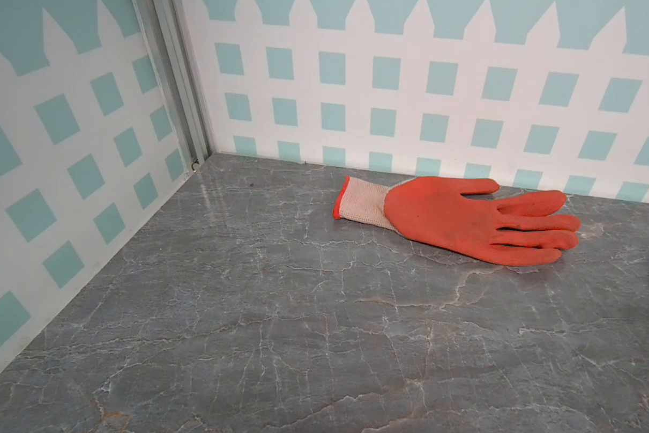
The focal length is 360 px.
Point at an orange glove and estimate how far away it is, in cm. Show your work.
Location: (425, 207)
Opposite edges: (339, 194), (576, 236)
Size in pixels = sqrt((576 - 339)^2 + (236 - 194)^2) = 241 px
Actual size: about 21.9 cm
Distance = focal length * actual size / size in pixels = 360 * 21.9 / 241 = 32.7 cm
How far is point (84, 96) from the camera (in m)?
0.323
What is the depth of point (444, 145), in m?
0.433
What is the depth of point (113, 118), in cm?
35.8
